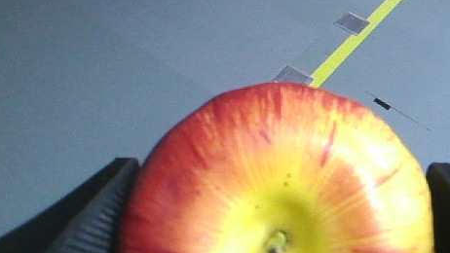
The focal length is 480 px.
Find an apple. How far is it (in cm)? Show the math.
Pixel: (279, 209)
Edge pixels: (128, 203), (430, 203)
Size in pixels = 430 - 128 = 302 px
True size ≈ 6.7 cm
Depth = focal length · true size / size in pixels = 480 · 6.7 / 302 = 10.6 cm
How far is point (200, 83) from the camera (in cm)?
172.0
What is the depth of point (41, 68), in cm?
170.6
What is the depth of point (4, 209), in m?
1.34
